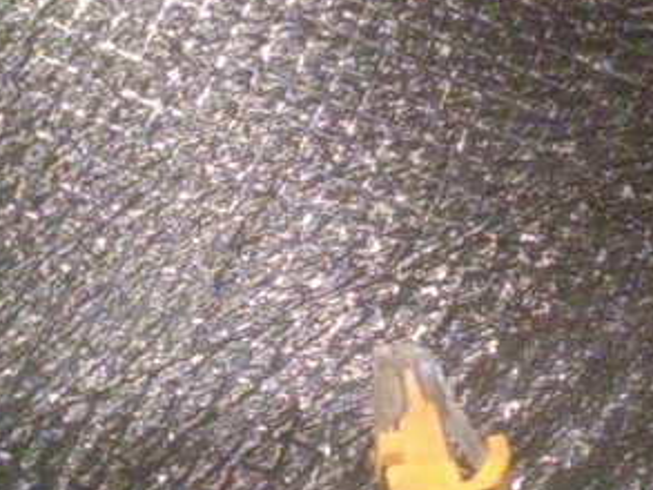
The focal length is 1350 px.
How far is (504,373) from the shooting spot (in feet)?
1.05

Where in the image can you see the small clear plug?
(408, 386)

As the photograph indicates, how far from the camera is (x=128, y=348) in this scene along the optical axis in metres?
0.32

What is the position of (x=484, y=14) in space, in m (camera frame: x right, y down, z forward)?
(0.040, -0.059, 0.344)

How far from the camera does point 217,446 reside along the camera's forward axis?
315 millimetres

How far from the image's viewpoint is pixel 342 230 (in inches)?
12.96

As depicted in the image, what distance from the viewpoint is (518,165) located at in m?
0.34

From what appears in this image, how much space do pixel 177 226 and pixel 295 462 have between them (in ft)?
0.21

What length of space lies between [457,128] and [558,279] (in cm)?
4.5

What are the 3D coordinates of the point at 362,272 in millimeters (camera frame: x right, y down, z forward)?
(9, 7, 327)

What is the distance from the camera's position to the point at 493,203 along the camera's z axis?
1.090ft

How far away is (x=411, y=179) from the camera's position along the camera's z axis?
33.3cm

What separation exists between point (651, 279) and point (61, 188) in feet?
0.47

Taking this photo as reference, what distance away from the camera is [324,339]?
32.2 centimetres

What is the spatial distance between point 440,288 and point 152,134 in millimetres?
79
